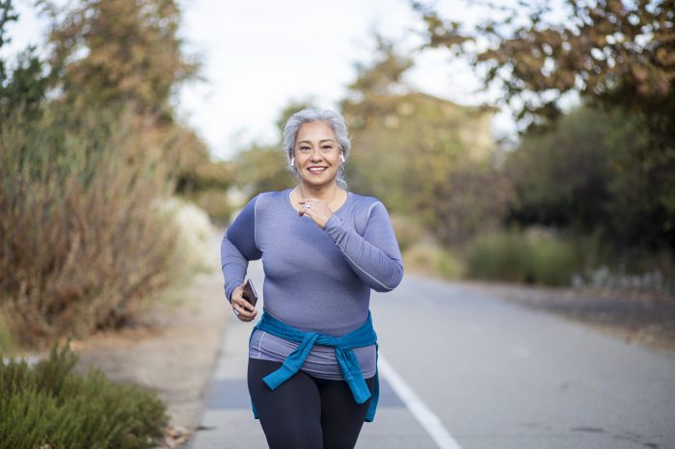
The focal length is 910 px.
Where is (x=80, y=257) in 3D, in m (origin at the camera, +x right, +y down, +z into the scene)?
(-2.95, 0.38, 10.50)

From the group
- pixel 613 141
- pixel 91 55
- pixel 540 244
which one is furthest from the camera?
pixel 540 244

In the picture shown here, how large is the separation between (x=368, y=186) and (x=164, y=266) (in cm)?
4985

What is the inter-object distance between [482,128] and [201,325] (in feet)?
129

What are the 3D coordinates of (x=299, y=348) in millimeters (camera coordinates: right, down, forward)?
(-156, 506, 3732)

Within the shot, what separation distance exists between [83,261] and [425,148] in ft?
108

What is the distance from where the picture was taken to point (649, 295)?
2175 cm

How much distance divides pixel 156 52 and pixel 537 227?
20.0 metres

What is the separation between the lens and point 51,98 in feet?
38.2

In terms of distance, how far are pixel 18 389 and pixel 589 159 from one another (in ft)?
75.8

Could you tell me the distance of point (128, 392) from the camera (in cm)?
654

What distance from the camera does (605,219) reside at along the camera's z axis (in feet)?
89.7

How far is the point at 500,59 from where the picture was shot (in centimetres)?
1166

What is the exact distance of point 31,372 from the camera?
6.12 metres

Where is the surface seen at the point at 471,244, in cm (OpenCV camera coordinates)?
(463, 69, 3172)

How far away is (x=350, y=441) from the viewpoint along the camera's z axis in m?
3.91

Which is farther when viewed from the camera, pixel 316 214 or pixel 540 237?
pixel 540 237

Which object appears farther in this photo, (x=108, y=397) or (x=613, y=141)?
(x=613, y=141)

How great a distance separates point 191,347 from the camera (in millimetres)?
11852

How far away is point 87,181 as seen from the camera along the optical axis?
1122cm

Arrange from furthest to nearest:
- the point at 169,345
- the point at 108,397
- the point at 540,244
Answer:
the point at 540,244 > the point at 169,345 > the point at 108,397

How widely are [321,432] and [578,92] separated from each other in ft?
32.2

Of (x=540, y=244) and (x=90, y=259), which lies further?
(x=540, y=244)
